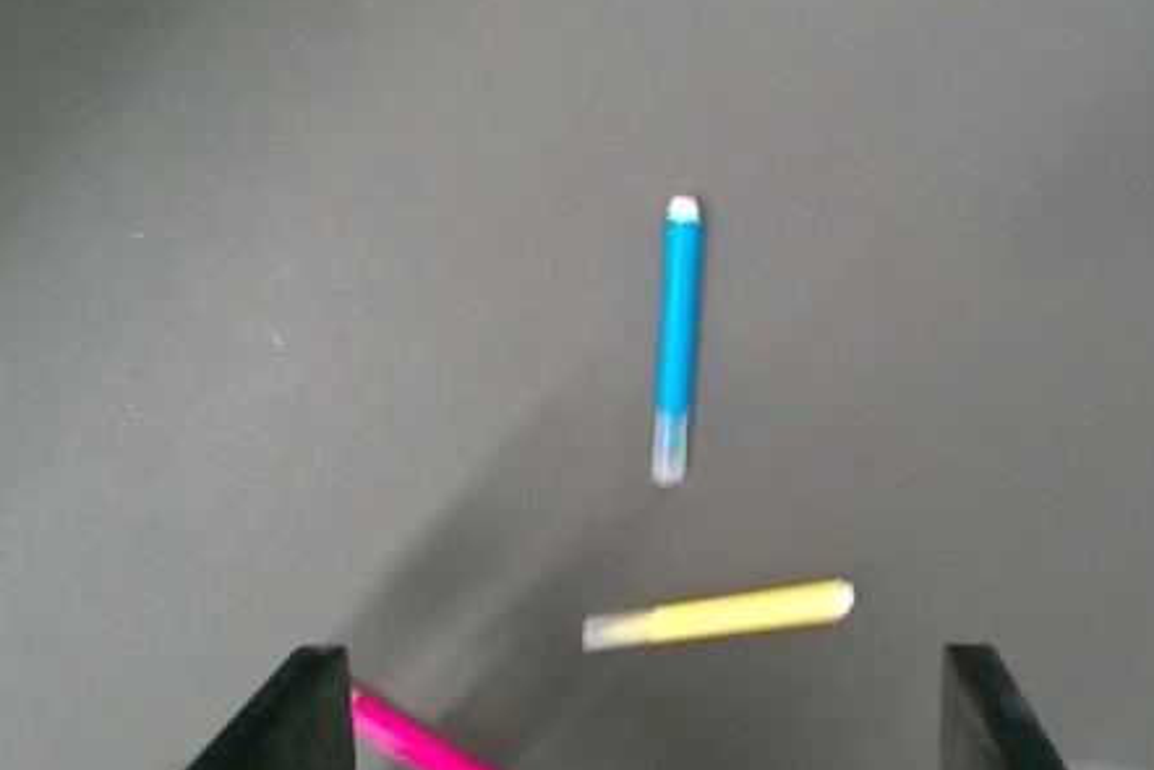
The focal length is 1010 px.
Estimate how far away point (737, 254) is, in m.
0.47
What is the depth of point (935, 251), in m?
0.47
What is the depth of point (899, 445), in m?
0.48
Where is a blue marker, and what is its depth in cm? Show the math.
Pixel: (677, 314)
Edge pixels: (669, 487), (684, 197)
Size in pixels = sqrt((684 - 669)**2 + (487 - 197)**2) = 290 px
Real size ~ 13.9 cm
Distance from the camera = focal length * real size / size in pixels = 1010 * 13.9 / 290 = 48.4 cm
